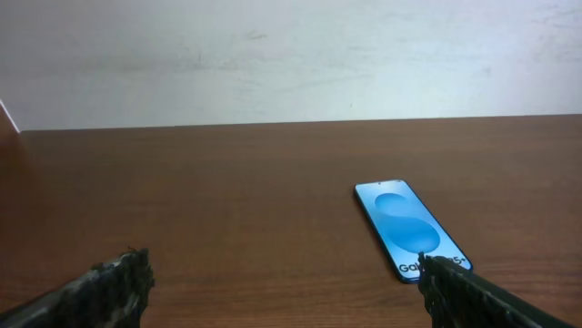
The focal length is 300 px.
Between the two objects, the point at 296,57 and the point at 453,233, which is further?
the point at 296,57

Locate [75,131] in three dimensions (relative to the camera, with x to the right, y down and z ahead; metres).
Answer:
(-0.451, -0.069, 0.611)

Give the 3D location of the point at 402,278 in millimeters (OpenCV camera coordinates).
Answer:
(106, 109, 282)

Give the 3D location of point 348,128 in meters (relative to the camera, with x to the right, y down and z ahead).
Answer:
(0.113, -0.073, 0.590)

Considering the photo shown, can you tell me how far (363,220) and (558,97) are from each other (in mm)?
564

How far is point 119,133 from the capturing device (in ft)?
1.96

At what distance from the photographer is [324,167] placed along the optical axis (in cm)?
46.6

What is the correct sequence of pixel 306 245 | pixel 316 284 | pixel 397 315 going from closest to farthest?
pixel 397 315, pixel 316 284, pixel 306 245

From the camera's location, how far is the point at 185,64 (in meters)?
0.56

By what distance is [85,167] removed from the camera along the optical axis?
0.48m

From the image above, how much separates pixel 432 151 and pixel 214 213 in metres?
0.37

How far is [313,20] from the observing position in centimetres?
52.5

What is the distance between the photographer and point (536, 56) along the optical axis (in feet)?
1.84

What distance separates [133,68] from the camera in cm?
56.2

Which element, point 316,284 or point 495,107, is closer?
point 316,284

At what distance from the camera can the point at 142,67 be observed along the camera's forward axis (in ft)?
1.84

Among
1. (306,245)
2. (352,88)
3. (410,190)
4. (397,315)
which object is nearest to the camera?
(397,315)

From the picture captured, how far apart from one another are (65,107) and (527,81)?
3.077 feet

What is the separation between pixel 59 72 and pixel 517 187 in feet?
2.64

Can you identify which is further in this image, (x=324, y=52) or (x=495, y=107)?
(x=495, y=107)

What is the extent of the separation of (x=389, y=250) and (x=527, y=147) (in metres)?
0.38

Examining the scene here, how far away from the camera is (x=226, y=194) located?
1.345 ft

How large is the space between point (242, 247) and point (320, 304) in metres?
0.11
